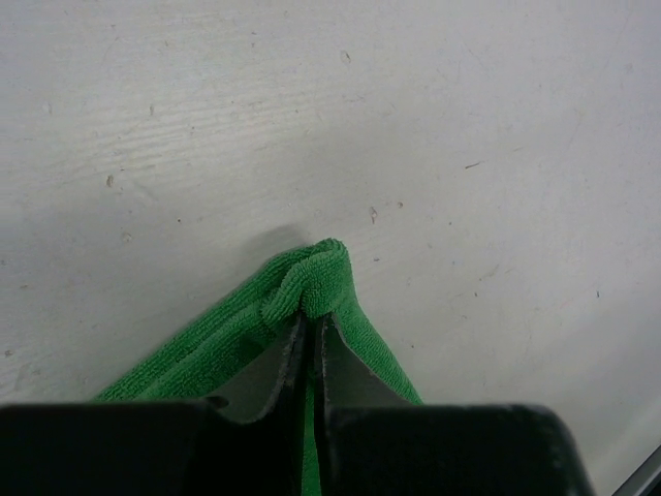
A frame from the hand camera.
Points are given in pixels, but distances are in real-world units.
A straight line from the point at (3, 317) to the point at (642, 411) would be 40.0 cm long.
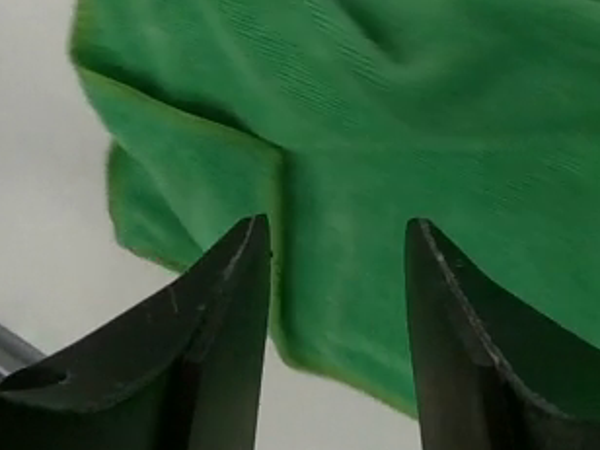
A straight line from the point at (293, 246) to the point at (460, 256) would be 13.2 cm long.
